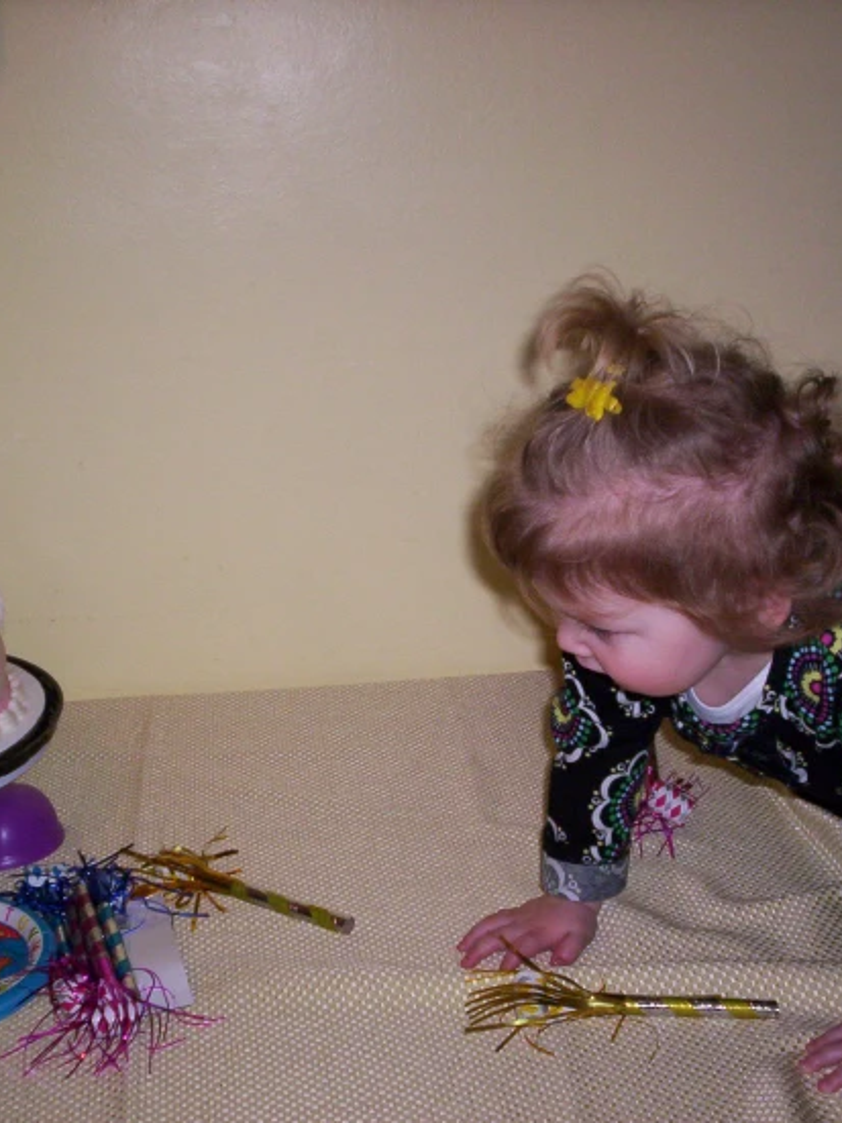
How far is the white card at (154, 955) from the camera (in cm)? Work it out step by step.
Edges: (140, 902), (170, 1008)
True size ≈ 7.4 cm
Size in the image = √((170 − 140)² + (1008 − 902)²) = 110 px
Focal length ≈ 1140 px
Distance from the camera = focal length × true size ÷ size in the image = 1140 × 7.4 ÷ 110 = 76.7 cm
